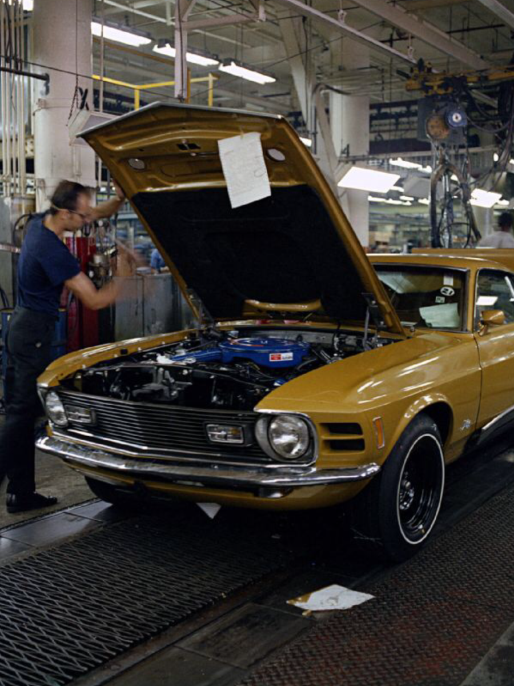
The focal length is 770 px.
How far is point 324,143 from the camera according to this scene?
13.6 meters

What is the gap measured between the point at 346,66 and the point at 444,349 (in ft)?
35.8

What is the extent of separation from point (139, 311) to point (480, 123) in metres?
6.85

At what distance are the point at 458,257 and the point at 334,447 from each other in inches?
82.2

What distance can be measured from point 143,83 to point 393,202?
11933mm

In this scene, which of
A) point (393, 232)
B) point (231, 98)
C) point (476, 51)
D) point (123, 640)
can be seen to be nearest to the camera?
point (123, 640)

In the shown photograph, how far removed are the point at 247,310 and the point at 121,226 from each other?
22.4 metres

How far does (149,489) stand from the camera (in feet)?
11.7

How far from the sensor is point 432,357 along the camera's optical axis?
3934mm

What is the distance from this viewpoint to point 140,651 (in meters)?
2.92

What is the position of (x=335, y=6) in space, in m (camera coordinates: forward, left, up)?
(12.66, -1.28, 5.51)

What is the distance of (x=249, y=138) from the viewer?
3.65 metres

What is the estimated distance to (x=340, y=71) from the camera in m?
13.4

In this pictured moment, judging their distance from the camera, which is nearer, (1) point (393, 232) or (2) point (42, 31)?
(2) point (42, 31)

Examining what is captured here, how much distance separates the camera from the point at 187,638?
3.01 meters

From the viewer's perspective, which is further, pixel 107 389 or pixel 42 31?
pixel 42 31

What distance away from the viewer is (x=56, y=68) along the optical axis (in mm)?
8797

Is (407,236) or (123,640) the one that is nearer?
(123,640)

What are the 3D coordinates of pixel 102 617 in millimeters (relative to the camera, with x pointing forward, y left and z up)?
(3184, 635, -1126)

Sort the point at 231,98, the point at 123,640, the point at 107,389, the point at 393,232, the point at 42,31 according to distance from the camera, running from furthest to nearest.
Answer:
the point at 393,232 > the point at 231,98 > the point at 42,31 > the point at 107,389 > the point at 123,640

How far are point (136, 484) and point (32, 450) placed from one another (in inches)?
44.7

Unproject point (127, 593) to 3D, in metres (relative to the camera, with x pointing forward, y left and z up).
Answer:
(3.42, 0.57, -1.10)

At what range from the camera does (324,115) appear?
528 inches
